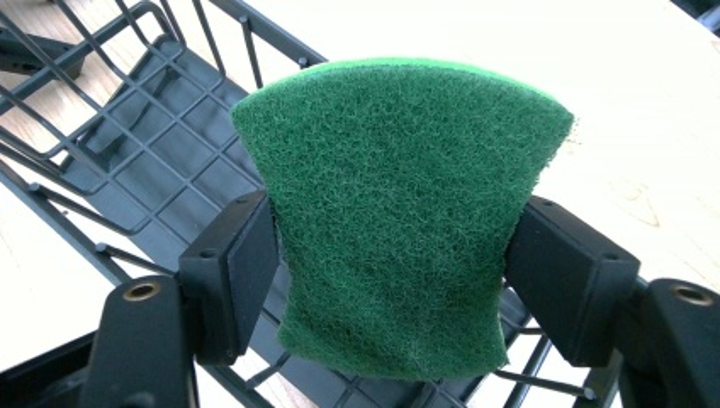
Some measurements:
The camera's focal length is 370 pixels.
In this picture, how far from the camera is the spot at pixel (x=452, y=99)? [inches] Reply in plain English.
Its depth is about 2.9 inches.
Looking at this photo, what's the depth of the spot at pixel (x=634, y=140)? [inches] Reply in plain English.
Roughly 9.9 inches.
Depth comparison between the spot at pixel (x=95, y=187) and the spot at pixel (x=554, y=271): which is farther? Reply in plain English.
The spot at pixel (x=95, y=187), by depth.
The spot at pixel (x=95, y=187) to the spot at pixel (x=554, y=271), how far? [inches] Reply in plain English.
My estimate is 6.9 inches.
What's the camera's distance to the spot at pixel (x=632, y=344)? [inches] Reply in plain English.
It's 2.5 inches away.
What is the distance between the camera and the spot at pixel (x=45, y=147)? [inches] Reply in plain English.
I'd estimate 8.2 inches.
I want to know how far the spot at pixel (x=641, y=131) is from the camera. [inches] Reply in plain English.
Around 10.0 inches.
